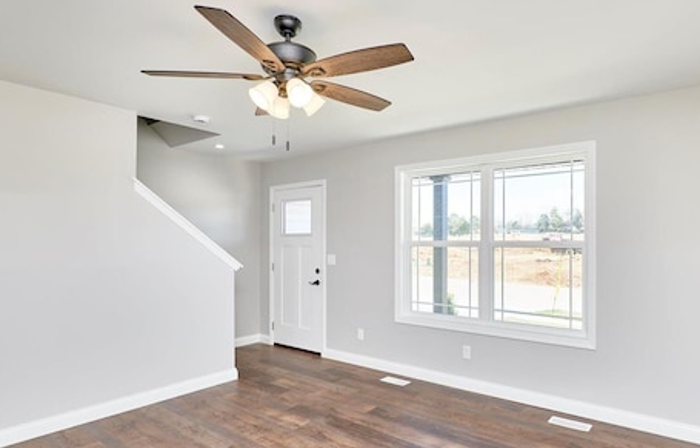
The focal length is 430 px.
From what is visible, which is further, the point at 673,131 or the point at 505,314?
the point at 505,314

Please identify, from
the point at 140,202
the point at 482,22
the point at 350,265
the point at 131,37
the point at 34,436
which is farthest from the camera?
the point at 350,265

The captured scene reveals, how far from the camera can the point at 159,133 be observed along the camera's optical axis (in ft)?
16.9

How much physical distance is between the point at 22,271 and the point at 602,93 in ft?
13.7

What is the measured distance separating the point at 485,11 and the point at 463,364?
116 inches

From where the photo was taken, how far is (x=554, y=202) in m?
3.37

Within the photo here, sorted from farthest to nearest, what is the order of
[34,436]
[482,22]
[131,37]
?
[34,436], [131,37], [482,22]

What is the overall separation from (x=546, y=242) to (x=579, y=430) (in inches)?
56.5

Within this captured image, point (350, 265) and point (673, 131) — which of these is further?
point (350, 265)

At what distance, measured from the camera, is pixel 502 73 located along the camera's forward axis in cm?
263

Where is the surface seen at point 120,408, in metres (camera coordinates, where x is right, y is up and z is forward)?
(-1.77, -1.46, 3.51)

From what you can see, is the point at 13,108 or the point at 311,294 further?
the point at 311,294

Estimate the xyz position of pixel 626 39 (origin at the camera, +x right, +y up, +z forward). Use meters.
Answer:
(1.45, 0.96, 2.12)

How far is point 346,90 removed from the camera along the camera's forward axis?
7.32 feet

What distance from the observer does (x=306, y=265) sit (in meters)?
5.29

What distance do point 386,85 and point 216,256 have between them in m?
2.32

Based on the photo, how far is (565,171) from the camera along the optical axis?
3315 millimetres

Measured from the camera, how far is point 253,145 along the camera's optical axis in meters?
4.92

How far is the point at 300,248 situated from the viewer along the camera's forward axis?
5.39 metres

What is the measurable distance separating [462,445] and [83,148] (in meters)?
3.48

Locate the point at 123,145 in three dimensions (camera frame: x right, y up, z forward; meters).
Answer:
(-1.78, 0.62, 3.68)

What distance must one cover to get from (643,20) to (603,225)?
60.6 inches

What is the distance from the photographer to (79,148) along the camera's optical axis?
3.46 m
